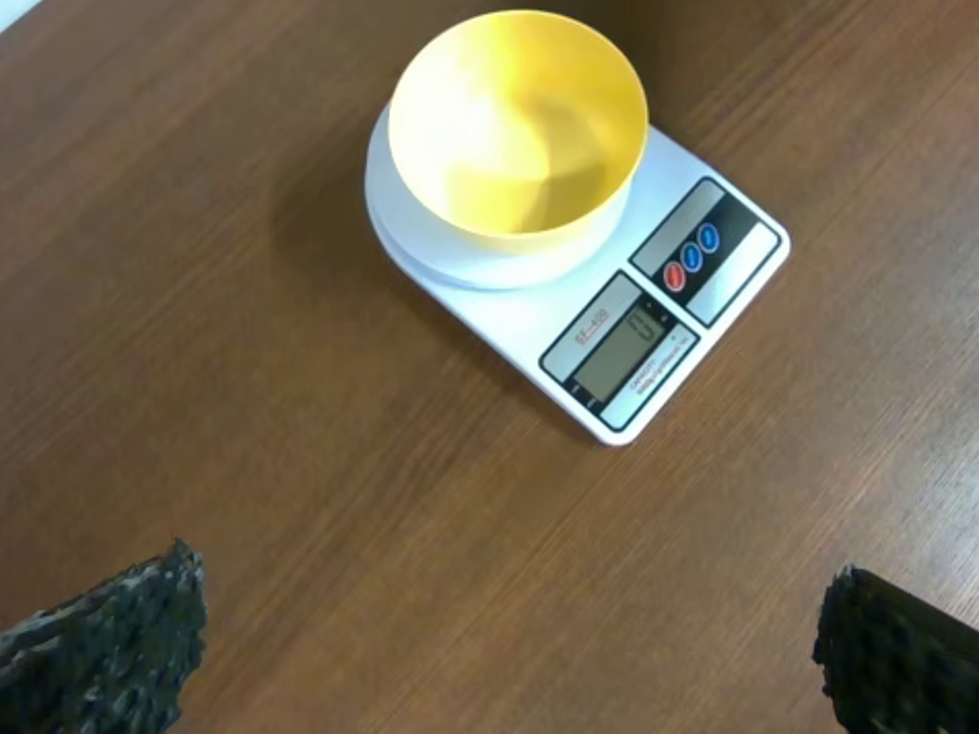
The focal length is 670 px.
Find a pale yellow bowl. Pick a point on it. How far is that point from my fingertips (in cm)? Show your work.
Where the fingertips would meet: pixel (516, 600), depth: about 9.5 cm
Pale yellow bowl: pixel (518, 114), depth: about 35.5 cm
Forward = object depth - fingertip depth = 35.5 - 9.5 = 26.0 cm
Right of the fingertips: about -0.1 cm
Down from the fingertips: about -16.6 cm
Total distance = sqrt(forward^2 + right^2 + down^2) = sqrt(26.0^2 + (-0.1)^2 + (-16.6)^2) = 30.8 cm
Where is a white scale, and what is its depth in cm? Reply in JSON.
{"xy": [606, 312], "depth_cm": 34.8}
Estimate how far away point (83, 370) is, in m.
0.376
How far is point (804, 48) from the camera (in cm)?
41.0
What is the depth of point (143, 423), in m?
0.366
